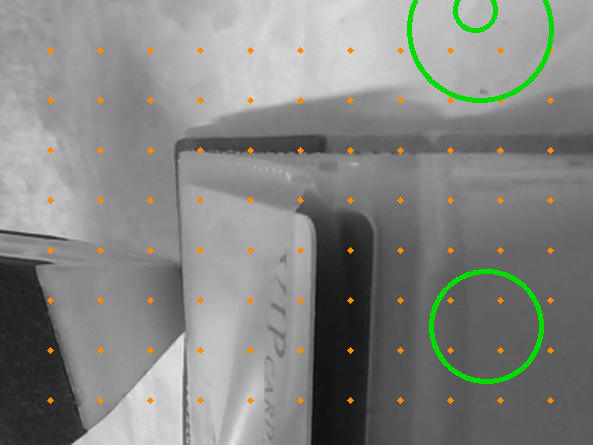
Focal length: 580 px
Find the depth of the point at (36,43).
9.3 inches.

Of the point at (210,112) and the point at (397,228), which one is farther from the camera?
The point at (210,112).

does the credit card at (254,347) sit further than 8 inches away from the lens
No.

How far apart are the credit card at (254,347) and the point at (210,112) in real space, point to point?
2.2 inches.

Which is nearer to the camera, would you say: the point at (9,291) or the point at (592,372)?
The point at (592,372).

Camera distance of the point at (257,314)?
3.8 inches.

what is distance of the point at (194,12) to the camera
5.1 inches.

